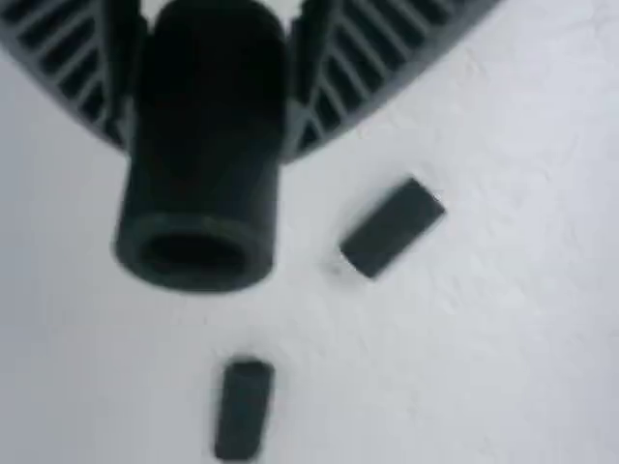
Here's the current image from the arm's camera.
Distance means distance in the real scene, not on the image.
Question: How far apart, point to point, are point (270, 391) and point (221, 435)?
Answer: 1.5 in or so.

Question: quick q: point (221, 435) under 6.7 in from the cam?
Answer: no

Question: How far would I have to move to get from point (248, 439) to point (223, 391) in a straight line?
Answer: Best guess: 1.2 in.

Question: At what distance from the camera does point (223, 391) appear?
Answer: 10.7 in from the camera.

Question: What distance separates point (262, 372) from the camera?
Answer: Looks like 10.7 in.

